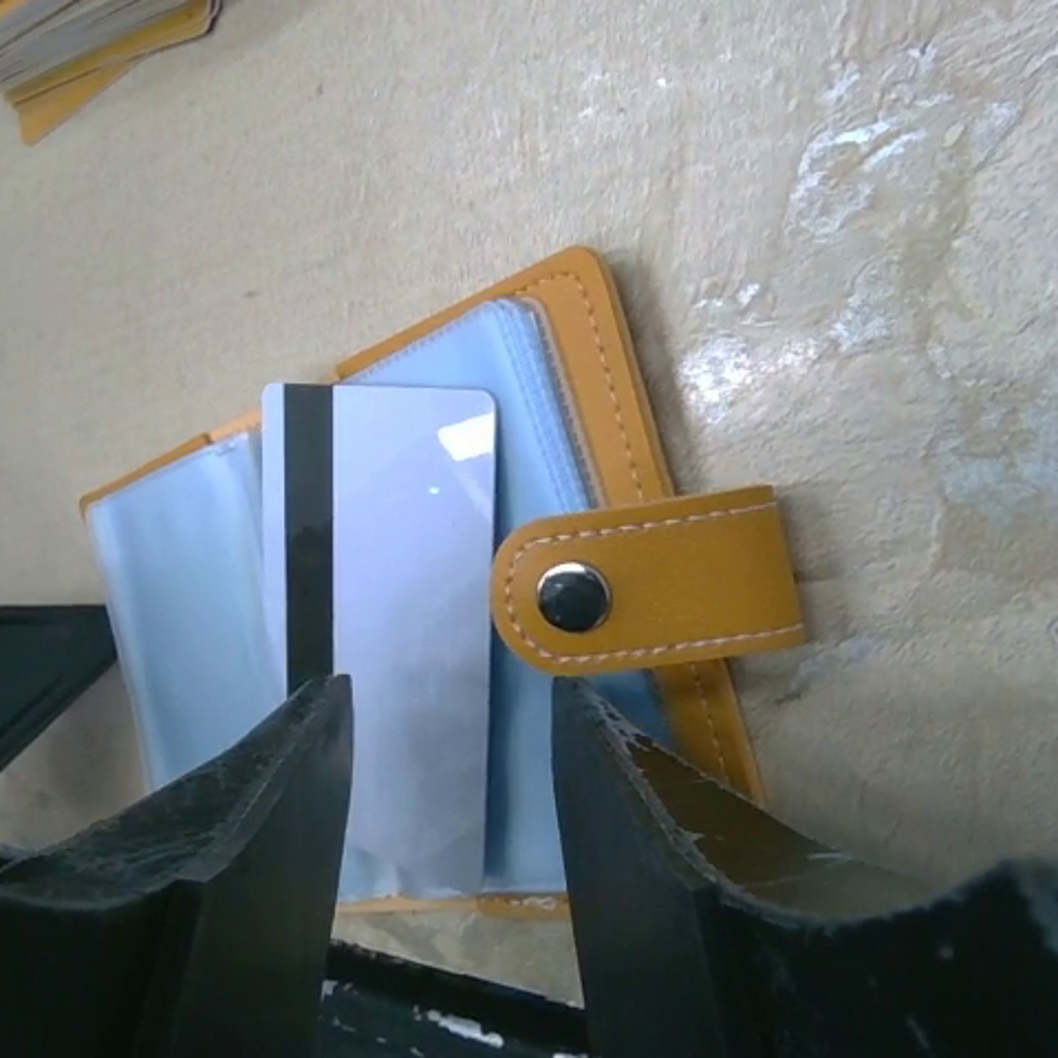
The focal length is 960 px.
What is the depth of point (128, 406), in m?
0.229
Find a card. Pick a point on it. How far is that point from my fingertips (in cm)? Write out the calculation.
Where the fingertips would meet: at (448, 712), depth: about 14.8 cm
Card: at (375, 450), depth: about 16.0 cm
Forward = object depth - fingertip depth = 16.0 - 14.8 = 1.2 cm
Right of the fingertips: about -1.2 cm
Down from the fingertips: about -4.1 cm
Total distance = sqrt(forward^2 + right^2 + down^2) = sqrt(1.2^2 + (-1.2)^2 + (-4.1)^2) = 4.4 cm
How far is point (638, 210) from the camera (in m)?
0.141
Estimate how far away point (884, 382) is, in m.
0.122
